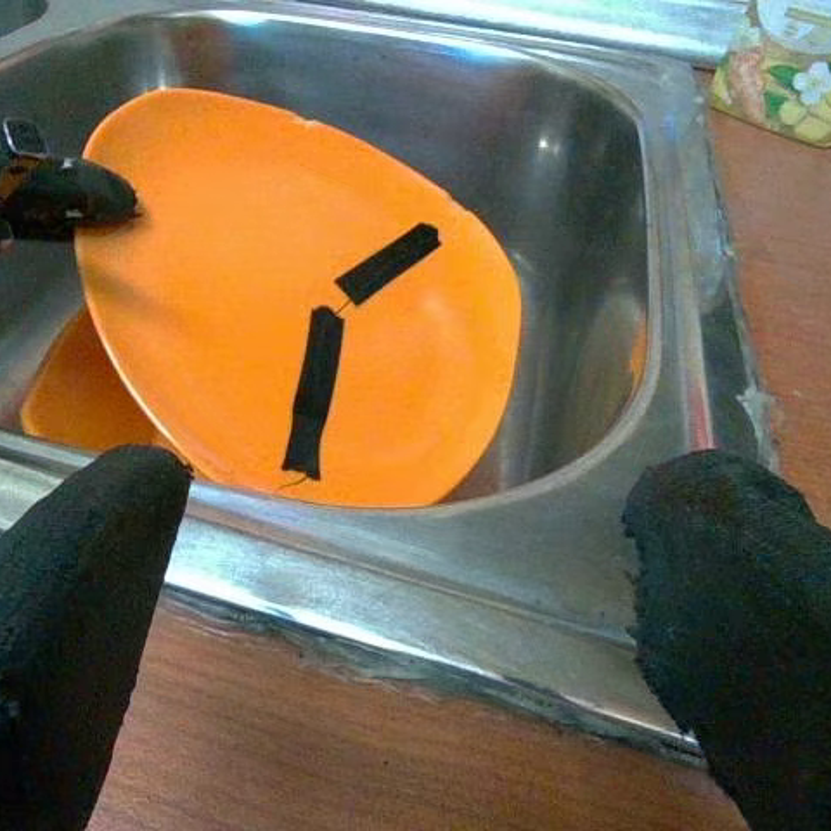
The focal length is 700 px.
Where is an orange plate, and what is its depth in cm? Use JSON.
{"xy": [264, 199], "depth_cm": 36.0}
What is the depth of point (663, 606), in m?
0.090
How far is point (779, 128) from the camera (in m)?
0.366
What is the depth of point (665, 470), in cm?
9.9
